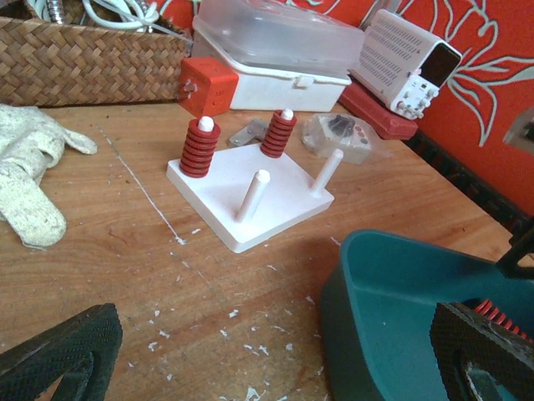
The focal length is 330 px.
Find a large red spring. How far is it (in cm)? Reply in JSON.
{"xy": [201, 142], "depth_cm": 30.2}
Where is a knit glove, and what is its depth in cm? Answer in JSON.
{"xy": [32, 138], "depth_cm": 25.7}
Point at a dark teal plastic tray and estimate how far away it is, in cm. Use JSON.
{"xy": [388, 283], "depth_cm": 31.9}
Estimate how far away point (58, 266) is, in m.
0.23
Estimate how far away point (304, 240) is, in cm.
34.3
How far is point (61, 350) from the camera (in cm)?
7.1
